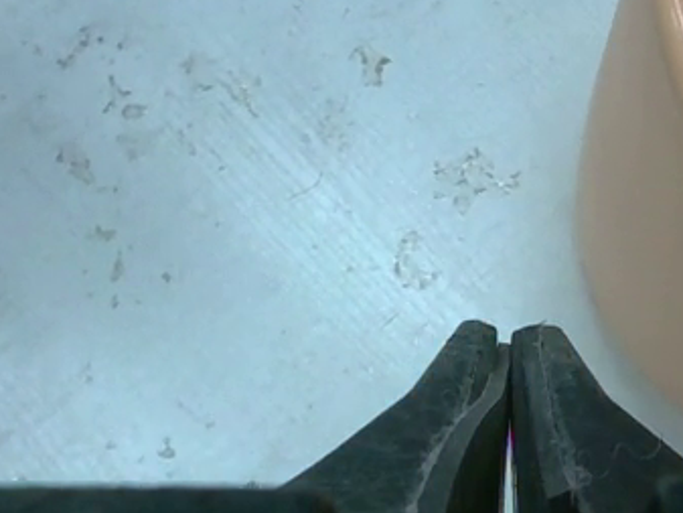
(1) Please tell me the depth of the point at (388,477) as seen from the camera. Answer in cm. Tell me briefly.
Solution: The depth of the point at (388,477) is 8cm.
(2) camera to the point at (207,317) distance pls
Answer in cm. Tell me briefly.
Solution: The depth at the point at (207,317) is 39cm.
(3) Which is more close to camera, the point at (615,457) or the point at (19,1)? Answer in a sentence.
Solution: Of the point at (615,457) and the point at (19,1), the camera is closer to the point at (615,457).
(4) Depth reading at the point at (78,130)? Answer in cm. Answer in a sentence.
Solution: Looking through the camera, the point at (78,130) is about 41cm away.
